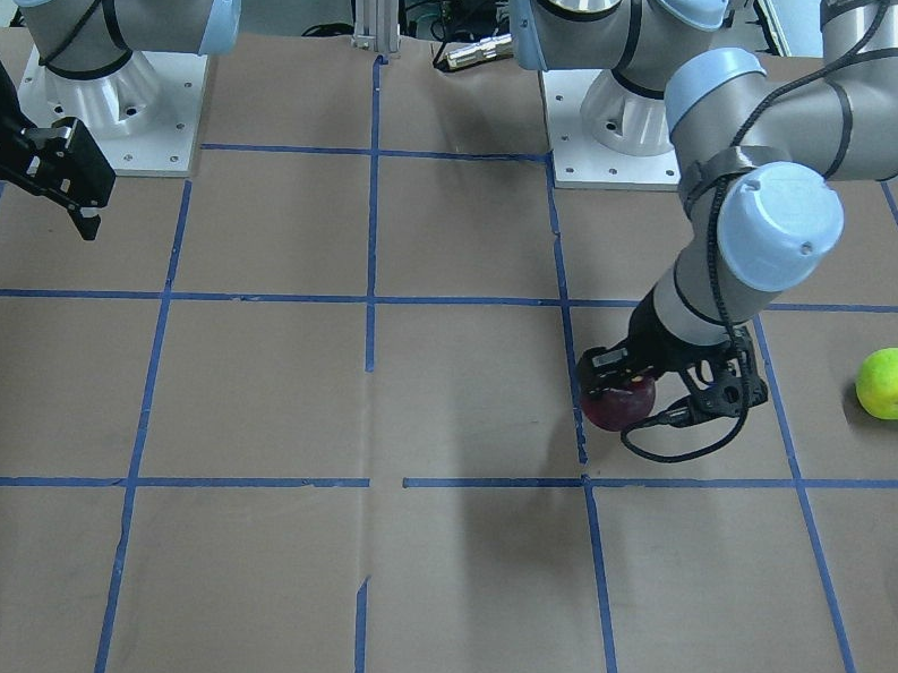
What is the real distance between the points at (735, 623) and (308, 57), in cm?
94.9
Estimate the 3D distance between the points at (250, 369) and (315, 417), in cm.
9.8
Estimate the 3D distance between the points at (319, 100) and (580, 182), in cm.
39.4
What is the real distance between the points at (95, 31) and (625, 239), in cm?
70.0
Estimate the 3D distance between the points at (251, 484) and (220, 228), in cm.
35.9
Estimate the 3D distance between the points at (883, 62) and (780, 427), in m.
0.444
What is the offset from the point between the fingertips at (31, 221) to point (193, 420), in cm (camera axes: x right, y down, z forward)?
3.3, 16.9, 29.1
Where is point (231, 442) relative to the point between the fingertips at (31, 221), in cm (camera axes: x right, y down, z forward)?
7.9, 19.2, 27.9
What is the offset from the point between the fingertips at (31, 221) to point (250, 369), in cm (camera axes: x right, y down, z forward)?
9.0, 11.3, 32.6
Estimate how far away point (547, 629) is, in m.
0.787
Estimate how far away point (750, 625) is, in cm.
79.7
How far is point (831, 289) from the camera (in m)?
1.010
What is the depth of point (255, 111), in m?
1.121
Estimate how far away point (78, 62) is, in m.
0.975
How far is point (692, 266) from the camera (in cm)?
58.3
